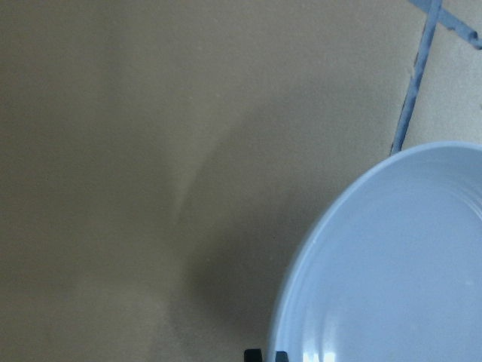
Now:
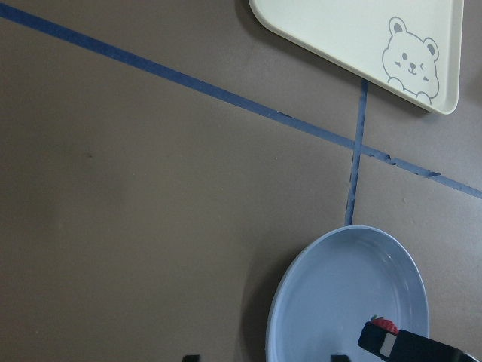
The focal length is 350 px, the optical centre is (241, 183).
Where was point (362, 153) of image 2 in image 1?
[439, 22]
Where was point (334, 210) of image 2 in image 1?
[383, 108]
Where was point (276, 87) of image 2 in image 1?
out of view
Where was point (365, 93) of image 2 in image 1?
out of view
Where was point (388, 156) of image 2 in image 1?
[474, 34]
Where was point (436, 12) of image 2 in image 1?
out of view
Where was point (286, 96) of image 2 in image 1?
out of view
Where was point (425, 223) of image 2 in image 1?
out of view
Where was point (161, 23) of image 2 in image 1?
out of view
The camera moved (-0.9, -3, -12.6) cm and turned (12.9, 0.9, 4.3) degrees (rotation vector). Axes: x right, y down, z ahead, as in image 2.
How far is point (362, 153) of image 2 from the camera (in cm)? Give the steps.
Match in image 1: (439, 22)
Lens distortion: small
With the camera's turn undone = (439, 22) rotated by (-12.9, -0.9, -4.3) degrees = (409, 98)
Parallax in y = 98 - 153 = -55 px
Pixels from centre = 98 - 183 = -85 px
Depth = (focal length * move down - pixels from centre * move ahead) / parallax = (350 * (-3) - (-85) * (-12.6)) / (-55) = (-1050 - 1071) / (-55) = -2121 / (-55) = 38.6 cm
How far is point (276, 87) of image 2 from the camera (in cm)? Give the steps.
Match in image 1: out of view, so can't triangulate
Depth by eye ≈ 33.5 cm
